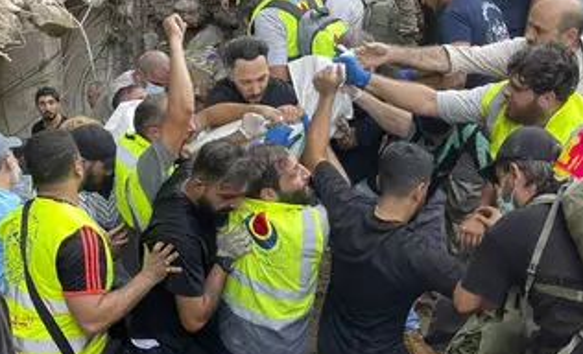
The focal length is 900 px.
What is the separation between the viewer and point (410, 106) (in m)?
5.16

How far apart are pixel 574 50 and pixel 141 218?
8.20ft

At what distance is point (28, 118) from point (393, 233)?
621 cm

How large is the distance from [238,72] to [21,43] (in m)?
3.76

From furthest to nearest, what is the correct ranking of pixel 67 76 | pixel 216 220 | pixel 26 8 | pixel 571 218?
pixel 67 76 > pixel 26 8 > pixel 216 220 > pixel 571 218

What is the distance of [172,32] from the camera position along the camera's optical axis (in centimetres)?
491

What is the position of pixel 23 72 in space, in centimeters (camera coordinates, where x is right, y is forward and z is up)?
(-279, 944, 108)

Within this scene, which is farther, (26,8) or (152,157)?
(26,8)

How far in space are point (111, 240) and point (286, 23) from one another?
81.6 inches

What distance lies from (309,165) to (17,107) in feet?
18.5

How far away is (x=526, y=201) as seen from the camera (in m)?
3.95

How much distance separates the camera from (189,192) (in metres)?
4.20

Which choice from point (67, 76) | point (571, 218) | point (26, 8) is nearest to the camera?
point (571, 218)

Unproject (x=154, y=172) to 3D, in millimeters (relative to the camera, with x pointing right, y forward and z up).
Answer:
(-686, 4508, 22)

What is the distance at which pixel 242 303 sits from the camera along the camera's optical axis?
432 centimetres

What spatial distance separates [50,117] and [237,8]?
3.55 m

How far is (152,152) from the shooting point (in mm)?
4534

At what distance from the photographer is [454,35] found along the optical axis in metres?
5.96

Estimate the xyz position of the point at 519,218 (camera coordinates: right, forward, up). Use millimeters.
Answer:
(925, 3677, -170)

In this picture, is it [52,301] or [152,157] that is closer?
[52,301]

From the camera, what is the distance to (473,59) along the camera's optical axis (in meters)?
5.49

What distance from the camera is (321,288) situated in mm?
6358

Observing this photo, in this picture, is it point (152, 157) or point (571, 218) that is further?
point (152, 157)
